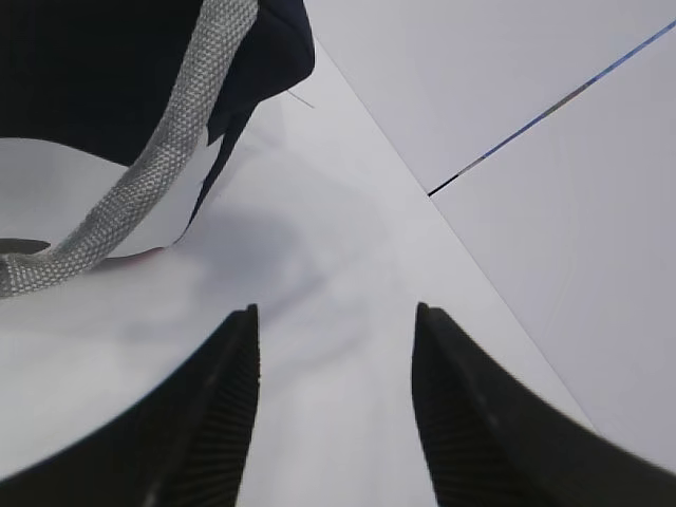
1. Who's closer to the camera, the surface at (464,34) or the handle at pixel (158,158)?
the handle at pixel (158,158)
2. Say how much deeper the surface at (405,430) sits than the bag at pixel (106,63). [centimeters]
roughly 21.9 centimetres
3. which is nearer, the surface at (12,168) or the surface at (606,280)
the surface at (12,168)
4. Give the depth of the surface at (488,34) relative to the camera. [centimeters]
roughly 47.0 centimetres
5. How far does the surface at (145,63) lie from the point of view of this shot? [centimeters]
roughly 18.9 centimetres
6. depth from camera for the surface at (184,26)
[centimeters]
roughly 18.2 centimetres
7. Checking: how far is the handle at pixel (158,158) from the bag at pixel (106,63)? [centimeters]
roughly 3.7 centimetres
